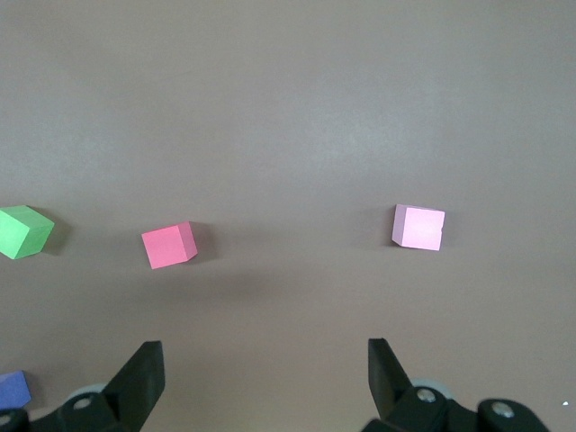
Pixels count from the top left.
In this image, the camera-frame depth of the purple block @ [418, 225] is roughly five hundred thirty-five millimetres.
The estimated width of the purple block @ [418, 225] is seventy-one millimetres.
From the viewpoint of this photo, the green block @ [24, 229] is five hundred forty-five millimetres away.
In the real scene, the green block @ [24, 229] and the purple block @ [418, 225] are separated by six hundred eighteen millimetres, point to point.
